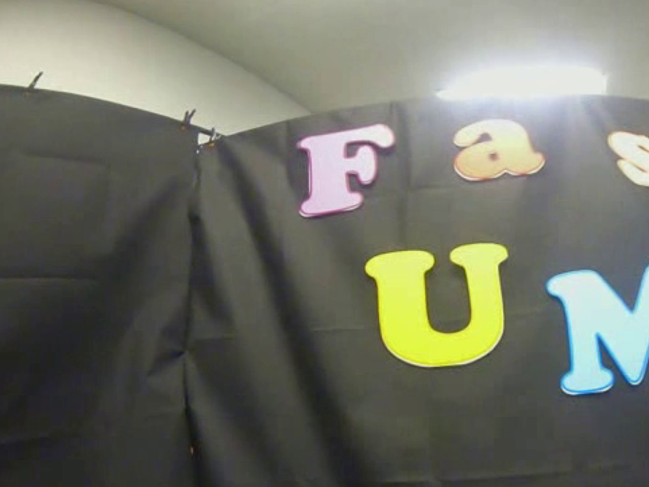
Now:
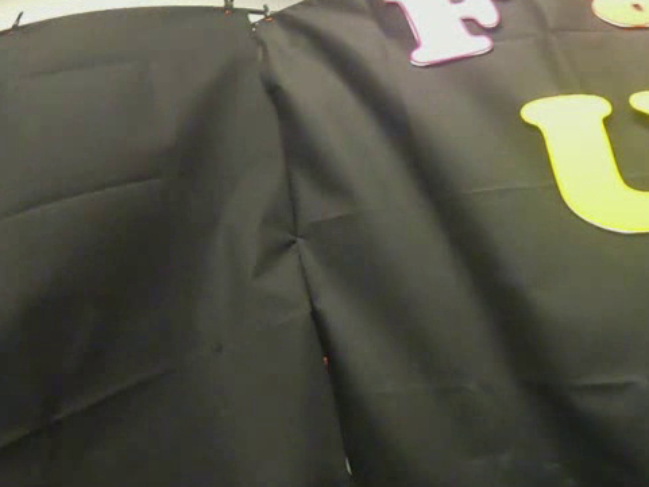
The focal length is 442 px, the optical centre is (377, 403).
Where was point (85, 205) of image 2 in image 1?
[41, 290]
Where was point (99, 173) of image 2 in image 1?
[56, 266]
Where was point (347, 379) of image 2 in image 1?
[201, 466]
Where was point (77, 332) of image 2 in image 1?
[14, 385]
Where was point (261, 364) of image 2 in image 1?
[137, 442]
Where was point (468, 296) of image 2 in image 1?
[302, 409]
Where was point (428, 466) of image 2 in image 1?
out of view
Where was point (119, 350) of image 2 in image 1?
[39, 406]
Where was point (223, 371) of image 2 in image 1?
[108, 441]
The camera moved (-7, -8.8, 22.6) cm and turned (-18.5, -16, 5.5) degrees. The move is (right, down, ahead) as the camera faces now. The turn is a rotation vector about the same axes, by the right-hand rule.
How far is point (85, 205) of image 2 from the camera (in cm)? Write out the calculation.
Match in image 1: (41, 290)
Lens distortion: too large to triangulate
Estimated depth ≈ 47.6 cm
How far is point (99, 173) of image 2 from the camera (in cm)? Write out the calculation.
Match in image 1: (56, 266)
Lens distortion: too large to triangulate
Estimated depth ≈ 47.9 cm
